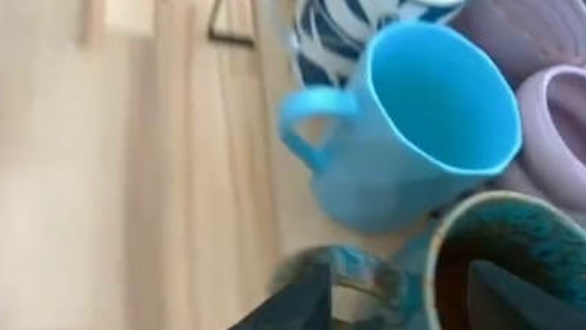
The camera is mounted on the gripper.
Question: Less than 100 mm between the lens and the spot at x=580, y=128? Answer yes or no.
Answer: no

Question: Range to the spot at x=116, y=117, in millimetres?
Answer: approx. 447 mm

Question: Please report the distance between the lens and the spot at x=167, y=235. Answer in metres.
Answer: approx. 0.412 m

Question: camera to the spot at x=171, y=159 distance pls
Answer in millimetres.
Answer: approx. 444 mm

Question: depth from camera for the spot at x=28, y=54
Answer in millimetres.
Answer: approx. 449 mm

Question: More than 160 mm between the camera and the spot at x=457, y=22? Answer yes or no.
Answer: yes

